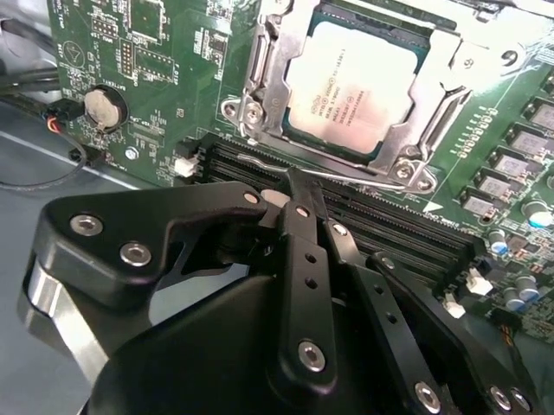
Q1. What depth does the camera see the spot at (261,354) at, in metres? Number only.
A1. 0.068

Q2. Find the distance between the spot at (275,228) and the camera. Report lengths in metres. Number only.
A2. 0.114

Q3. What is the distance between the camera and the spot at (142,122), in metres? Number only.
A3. 0.182

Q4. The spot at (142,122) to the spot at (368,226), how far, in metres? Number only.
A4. 0.130

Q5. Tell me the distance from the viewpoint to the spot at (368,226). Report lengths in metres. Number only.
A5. 0.174

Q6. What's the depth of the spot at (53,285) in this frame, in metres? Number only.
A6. 0.070

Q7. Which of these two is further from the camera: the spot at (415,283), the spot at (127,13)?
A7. spot at (127,13)

